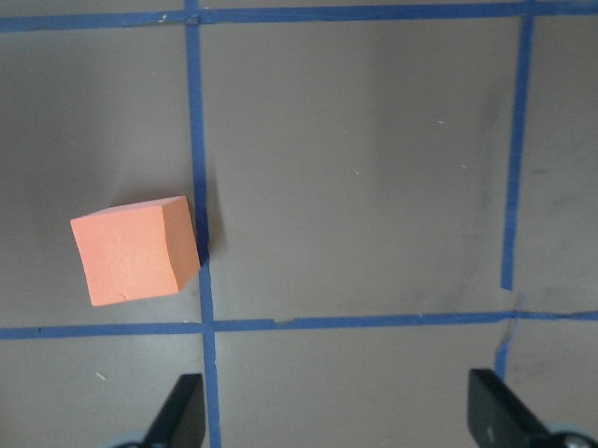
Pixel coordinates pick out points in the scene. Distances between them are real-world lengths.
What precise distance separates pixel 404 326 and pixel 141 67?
287 millimetres

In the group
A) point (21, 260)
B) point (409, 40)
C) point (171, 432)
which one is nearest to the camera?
point (171, 432)

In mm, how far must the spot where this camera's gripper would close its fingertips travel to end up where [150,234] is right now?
172

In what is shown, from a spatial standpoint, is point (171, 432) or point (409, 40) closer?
point (171, 432)

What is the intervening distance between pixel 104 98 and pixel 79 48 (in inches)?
1.51

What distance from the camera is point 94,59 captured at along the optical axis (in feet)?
1.035

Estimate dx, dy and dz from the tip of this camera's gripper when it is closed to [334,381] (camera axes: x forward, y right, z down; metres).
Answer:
(0.208, 0.016, 0.075)

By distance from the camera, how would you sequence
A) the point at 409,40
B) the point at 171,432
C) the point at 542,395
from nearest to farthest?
1. the point at 171,432
2. the point at 409,40
3. the point at 542,395

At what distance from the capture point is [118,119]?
1.064 feet

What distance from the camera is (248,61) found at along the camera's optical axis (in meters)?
0.317

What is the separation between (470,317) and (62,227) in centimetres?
33.7

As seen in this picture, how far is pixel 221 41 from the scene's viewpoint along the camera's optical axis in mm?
314

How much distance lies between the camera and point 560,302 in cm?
35.7

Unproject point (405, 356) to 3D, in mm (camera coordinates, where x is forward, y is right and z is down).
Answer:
(365, 89, 110)

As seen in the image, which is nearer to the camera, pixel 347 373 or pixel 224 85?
pixel 224 85

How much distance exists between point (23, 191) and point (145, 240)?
12.9 cm

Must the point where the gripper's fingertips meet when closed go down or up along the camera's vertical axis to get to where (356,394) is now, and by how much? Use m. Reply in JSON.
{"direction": "down", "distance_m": 0.087}

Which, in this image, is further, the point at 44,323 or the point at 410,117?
the point at 44,323

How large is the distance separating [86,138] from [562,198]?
370 millimetres

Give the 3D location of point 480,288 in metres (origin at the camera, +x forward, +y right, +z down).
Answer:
(0.354, 0.147, 0.052)

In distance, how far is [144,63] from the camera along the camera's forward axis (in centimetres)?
31.7

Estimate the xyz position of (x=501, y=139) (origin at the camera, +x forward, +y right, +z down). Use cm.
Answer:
(33.0, 15.3, -6.6)

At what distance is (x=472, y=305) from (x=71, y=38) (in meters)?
0.370

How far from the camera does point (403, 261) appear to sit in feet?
1.144

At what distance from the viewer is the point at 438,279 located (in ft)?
1.154

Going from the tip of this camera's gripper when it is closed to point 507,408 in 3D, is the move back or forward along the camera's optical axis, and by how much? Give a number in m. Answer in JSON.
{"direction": "back", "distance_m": 0.042}

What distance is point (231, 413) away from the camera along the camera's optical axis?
1.226ft
